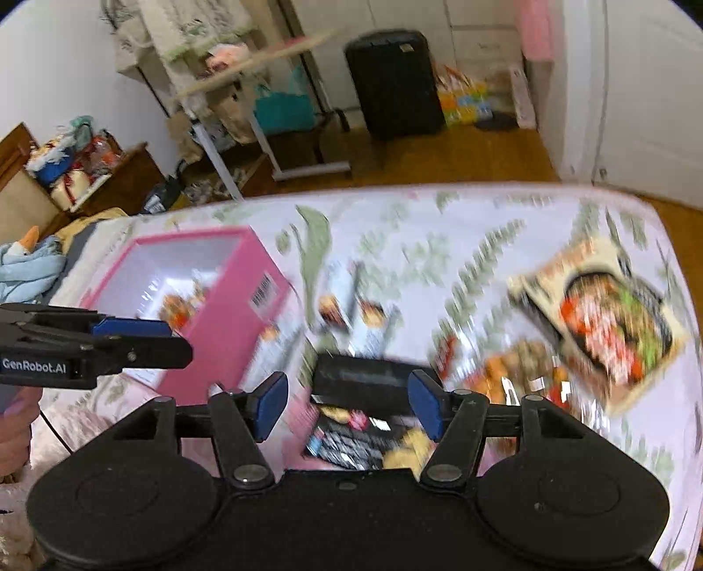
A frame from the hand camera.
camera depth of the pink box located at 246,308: 0.356 meters
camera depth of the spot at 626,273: 0.243 meters
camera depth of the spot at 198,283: 0.456 meters
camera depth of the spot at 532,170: 1.087 meters
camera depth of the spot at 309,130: 1.451 meters
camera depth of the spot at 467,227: 0.394 meters
